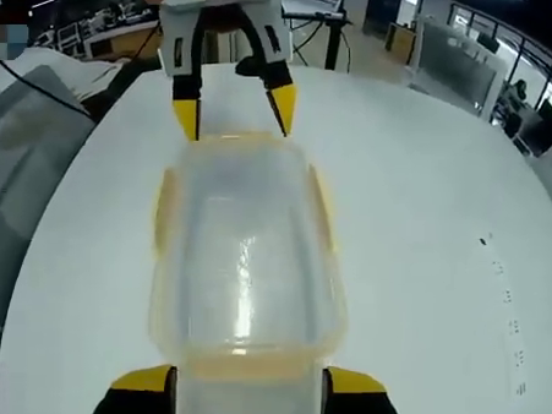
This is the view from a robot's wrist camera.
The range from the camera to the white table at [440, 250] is 25.5 cm.
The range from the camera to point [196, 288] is 20.1 cm.
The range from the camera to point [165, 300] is 19.0 cm.
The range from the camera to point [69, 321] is 16.0 cm.
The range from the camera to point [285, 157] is 32.1 cm.
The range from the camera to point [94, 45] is 128.9 cm.
